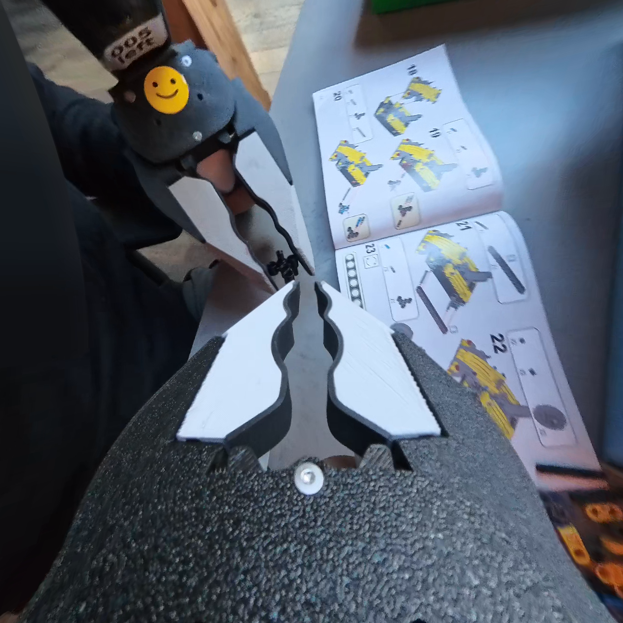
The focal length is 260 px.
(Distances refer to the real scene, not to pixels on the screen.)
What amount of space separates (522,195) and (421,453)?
0.733ft

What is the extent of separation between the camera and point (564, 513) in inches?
5.58

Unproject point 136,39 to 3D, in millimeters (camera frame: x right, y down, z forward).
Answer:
(-88, -137, 132)

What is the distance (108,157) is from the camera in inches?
10.85

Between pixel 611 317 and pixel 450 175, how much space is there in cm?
13.9

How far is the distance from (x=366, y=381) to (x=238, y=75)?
37.82 inches

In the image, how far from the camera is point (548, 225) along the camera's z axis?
0.185 m

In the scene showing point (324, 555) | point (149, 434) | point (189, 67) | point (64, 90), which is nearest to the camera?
point (324, 555)

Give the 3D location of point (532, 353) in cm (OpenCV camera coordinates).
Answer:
(14.1, 2.7, 16.7)

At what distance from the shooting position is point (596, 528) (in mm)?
141

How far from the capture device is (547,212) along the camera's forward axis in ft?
0.615

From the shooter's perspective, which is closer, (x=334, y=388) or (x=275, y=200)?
(x=334, y=388)

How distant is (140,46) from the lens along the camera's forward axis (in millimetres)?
140

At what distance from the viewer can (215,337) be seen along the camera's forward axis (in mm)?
94

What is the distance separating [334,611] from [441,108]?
311 millimetres

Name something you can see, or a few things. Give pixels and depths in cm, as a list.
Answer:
- booklet [421,168]: 20.7 cm

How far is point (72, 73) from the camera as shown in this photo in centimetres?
202.1
